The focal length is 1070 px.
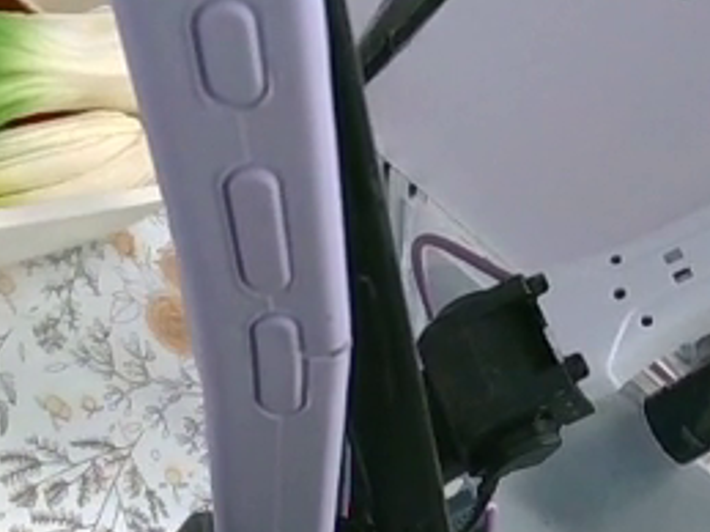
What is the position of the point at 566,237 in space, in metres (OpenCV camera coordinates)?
(0.176, -0.022, 0.924)

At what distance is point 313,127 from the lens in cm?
7.4

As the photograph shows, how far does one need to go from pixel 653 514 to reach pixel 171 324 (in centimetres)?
47.9

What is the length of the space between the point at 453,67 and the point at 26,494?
50.0 centimetres

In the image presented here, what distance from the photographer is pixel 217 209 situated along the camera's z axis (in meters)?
0.079

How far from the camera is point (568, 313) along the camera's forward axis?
0.532 m

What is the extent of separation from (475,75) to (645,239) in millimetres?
331

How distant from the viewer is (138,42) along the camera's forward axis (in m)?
0.070

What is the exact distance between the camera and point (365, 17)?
0.796 m

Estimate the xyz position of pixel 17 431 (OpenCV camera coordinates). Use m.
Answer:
(-0.150, 0.074, 0.462)

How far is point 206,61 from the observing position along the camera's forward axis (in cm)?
7.1

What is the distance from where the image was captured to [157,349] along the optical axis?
1.834 ft

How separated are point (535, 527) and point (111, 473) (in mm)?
348

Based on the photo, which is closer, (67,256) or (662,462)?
(67,256)

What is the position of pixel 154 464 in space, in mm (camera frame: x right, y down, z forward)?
(-98, 97, 510)

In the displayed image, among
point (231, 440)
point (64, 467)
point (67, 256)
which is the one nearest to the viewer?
point (231, 440)

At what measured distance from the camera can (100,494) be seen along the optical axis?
47.4cm

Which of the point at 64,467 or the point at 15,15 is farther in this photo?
the point at 15,15

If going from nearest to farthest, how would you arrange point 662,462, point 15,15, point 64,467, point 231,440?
point 231,440 → point 64,467 → point 15,15 → point 662,462

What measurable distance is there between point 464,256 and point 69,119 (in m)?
0.414

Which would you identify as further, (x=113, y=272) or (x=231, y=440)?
(x=113, y=272)

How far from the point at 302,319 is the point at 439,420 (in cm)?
48.2

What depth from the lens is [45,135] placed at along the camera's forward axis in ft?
1.700
